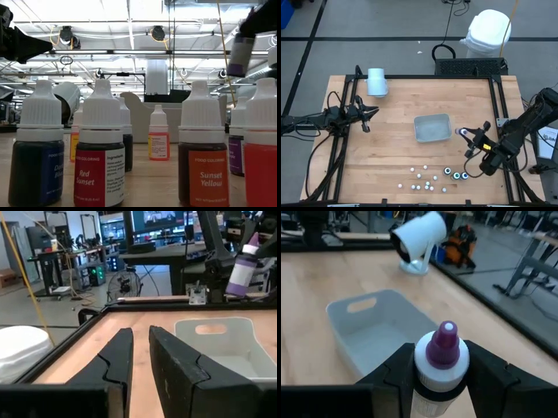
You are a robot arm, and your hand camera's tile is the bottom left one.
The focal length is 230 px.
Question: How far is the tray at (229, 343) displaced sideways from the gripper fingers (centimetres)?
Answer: right: 20.9

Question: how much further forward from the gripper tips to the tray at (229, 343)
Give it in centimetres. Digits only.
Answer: 29.2

